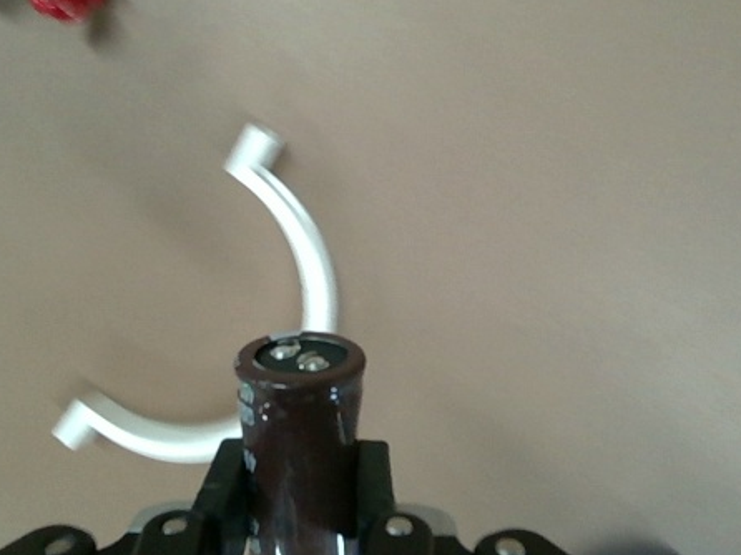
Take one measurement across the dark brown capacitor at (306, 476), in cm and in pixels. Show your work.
Actual size: about 2.4 cm
Edge pixels: (251, 476), (354, 476)
Size in pixels = 354 - 251 = 103 px
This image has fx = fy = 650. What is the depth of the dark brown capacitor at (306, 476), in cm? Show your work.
Distance = focal length * actual size / size in pixels = 650 * 2.4 / 103 = 15.1 cm
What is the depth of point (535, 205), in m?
0.31
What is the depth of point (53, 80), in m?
0.34
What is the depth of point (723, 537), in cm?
32.1
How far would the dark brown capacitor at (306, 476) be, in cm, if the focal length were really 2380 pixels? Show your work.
Distance = focal length * actual size / size in pixels = 2380 * 2.4 / 103 = 55.5 cm
